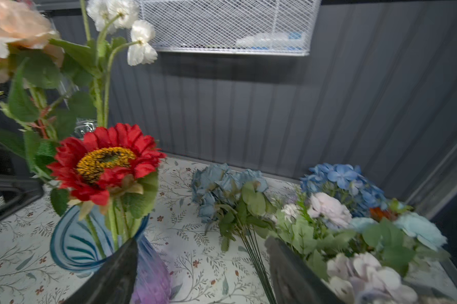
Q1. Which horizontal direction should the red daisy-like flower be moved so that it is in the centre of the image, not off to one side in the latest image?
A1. right

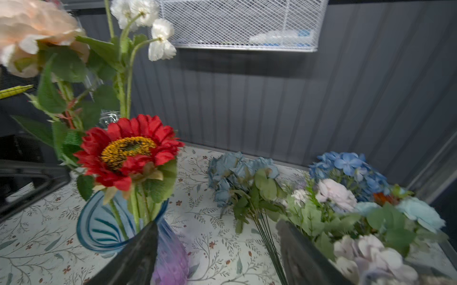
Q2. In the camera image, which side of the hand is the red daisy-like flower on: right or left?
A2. left

